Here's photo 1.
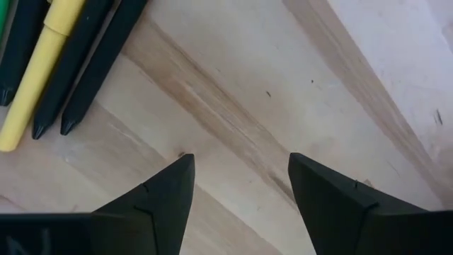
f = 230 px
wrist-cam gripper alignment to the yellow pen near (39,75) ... 106 millimetres left; 40 millimetres up
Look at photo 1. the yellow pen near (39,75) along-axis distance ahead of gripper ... 23 millimetres
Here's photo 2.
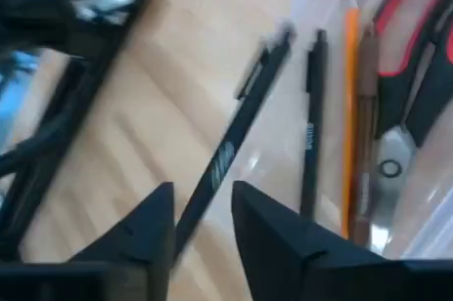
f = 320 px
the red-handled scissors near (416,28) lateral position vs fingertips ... 126 millimetres right
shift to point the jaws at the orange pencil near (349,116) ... 99 millimetres right; 1 millimetre up
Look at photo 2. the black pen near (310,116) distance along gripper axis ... 119 millimetres
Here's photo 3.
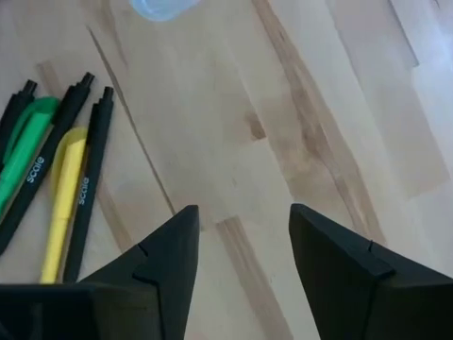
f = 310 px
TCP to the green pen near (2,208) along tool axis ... 84 millimetres
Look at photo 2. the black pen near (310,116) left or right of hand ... Right
